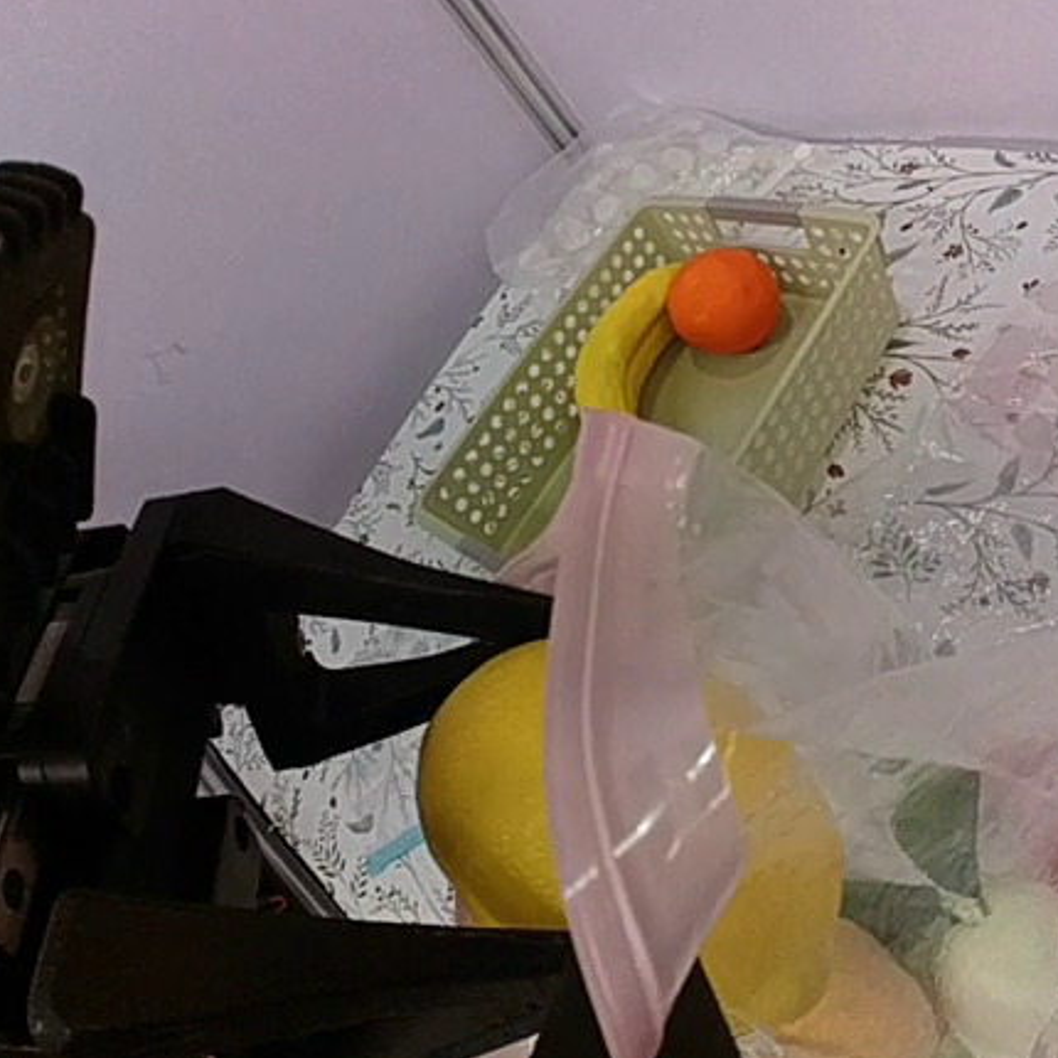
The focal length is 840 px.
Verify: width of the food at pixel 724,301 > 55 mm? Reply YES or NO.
YES
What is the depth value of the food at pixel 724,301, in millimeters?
531 mm
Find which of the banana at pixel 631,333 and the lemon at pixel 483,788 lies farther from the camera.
the banana
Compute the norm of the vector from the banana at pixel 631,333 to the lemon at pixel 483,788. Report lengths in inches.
18.4 in
